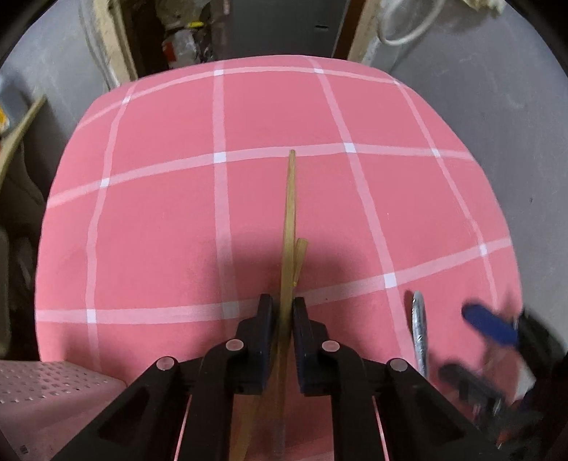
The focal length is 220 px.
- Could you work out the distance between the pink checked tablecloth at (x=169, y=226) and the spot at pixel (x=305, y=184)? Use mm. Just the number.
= 110
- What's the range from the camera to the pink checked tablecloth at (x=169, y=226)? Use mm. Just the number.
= 153
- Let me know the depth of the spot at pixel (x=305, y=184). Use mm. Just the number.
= 172
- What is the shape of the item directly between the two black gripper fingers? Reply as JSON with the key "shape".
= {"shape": "long, thin and straight"}
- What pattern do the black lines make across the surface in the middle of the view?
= A grid, but the lines are pale, not black
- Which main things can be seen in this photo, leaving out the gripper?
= Pink checked cloth, wooden sticks, metal utensil, perforated container
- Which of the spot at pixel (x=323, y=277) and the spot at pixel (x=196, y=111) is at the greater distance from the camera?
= spot at pixel (x=196, y=111)
